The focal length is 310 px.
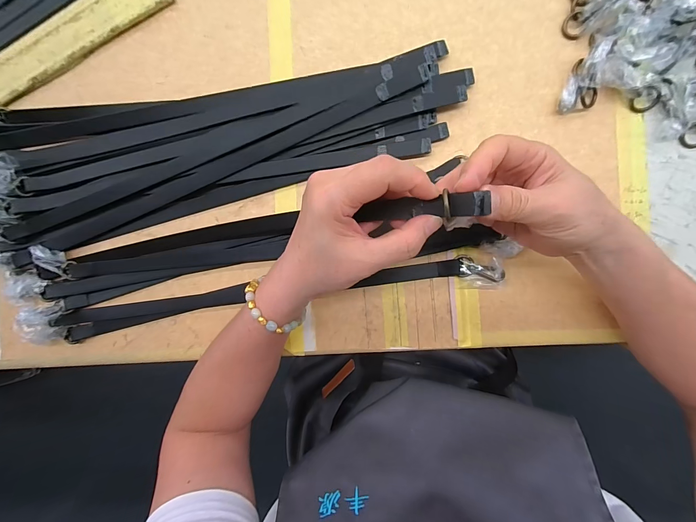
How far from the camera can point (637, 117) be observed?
0.964ft

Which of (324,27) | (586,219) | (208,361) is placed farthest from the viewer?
(324,27)

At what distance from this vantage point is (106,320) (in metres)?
0.360

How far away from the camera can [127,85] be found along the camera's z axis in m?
0.342

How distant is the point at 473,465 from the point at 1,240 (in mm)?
536

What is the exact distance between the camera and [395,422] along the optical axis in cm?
29.5

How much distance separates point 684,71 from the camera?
287 millimetres

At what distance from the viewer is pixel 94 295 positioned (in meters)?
0.360

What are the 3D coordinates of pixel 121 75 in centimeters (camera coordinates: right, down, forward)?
(-24.9, -20.4, 34.1)

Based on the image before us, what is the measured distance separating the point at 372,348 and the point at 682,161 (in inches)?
13.63

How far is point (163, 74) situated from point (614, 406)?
64.9cm

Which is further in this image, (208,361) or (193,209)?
(193,209)

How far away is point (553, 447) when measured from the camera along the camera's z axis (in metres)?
0.247

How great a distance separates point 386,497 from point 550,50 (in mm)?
426

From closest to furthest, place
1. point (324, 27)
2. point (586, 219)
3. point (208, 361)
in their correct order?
point (586, 219) → point (208, 361) → point (324, 27)

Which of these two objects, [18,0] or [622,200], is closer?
[622,200]

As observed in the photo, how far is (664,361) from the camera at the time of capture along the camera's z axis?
269 mm

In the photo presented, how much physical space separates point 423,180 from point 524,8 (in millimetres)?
250

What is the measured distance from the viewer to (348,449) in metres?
0.276

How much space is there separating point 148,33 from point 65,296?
0.305 m

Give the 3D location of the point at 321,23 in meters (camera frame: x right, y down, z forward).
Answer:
(-0.027, -0.244, 0.320)

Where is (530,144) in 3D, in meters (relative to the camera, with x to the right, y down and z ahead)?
(0.124, -0.079, 0.212)
